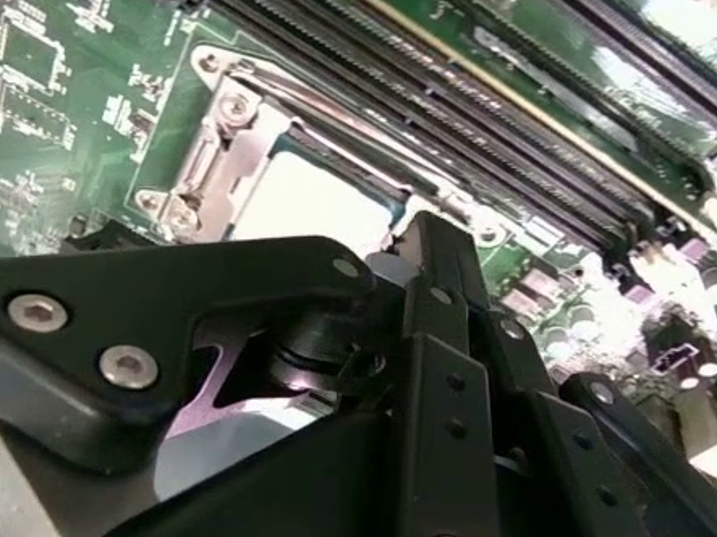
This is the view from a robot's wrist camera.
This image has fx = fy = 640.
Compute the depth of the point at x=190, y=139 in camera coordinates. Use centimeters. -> Around 19.7 cm.
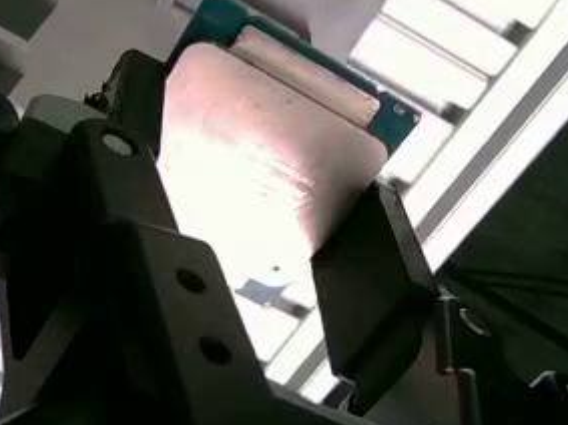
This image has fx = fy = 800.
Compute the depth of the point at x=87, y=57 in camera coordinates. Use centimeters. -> Around 31.0 cm.
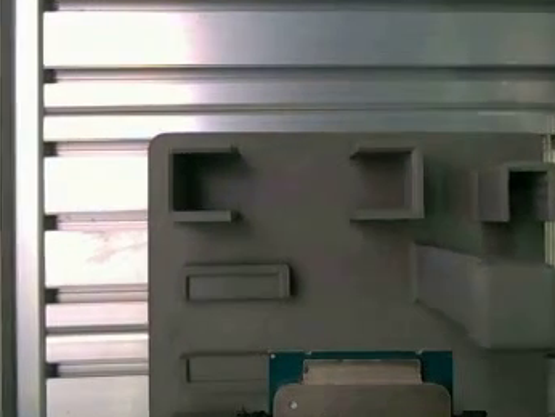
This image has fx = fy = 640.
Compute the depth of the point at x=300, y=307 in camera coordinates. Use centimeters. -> Around 34.6 cm.
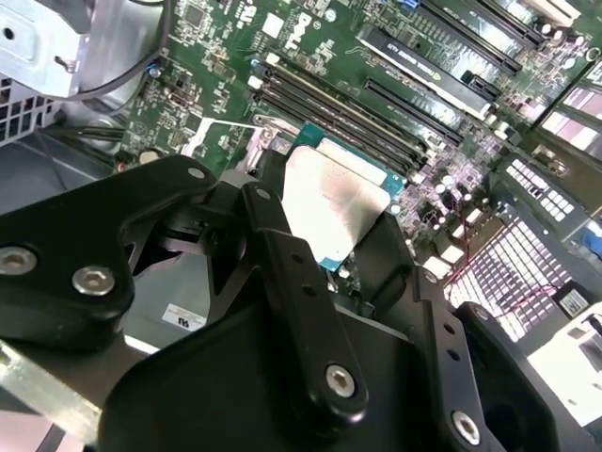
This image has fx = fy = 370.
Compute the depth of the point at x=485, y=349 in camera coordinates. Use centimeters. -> Around 10.5 cm.
